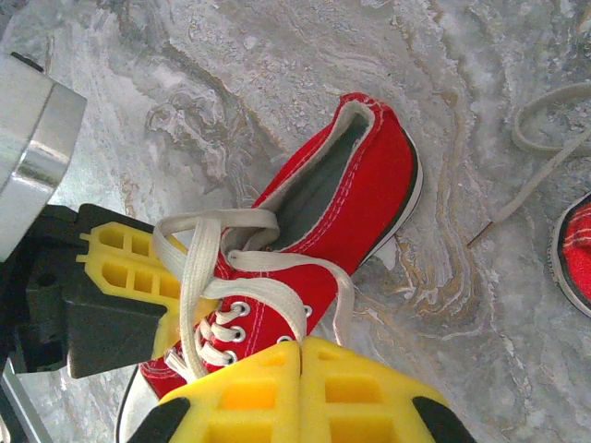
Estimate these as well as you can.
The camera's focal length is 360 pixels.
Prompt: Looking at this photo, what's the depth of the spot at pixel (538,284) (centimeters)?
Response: 16.9

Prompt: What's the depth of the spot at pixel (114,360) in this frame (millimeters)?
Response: 154

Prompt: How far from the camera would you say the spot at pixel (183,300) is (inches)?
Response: 5.8

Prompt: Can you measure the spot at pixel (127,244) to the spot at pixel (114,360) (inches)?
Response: 2.0

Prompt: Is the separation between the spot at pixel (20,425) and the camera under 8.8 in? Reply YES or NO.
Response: NO

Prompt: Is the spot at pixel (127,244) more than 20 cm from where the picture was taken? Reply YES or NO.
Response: NO

